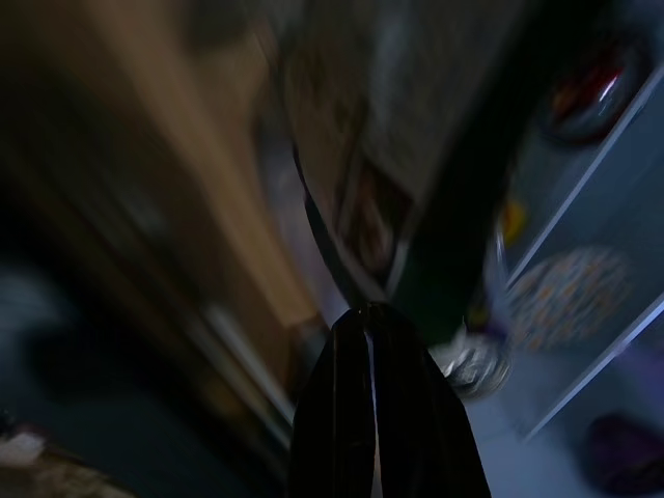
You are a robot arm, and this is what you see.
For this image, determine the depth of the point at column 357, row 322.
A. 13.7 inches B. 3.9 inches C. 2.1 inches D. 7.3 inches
B. 3.9 inches
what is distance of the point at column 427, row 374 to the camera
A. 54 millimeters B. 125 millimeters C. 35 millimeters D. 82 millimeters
D. 82 millimeters
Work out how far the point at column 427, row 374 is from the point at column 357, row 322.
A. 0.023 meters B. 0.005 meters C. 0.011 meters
A. 0.023 meters
